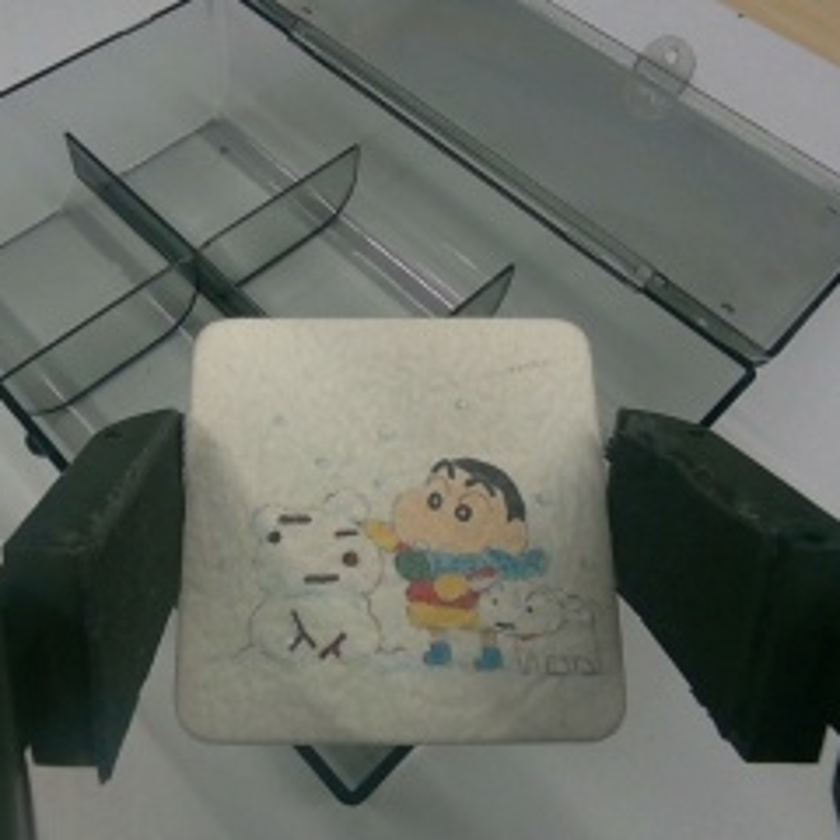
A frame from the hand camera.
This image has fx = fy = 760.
- width check, the small square card vs 70 mm: is it wider
- no
- Of the two, the lid at pixel (x=705, y=211) and the small square card, which one is farther back?
- the lid
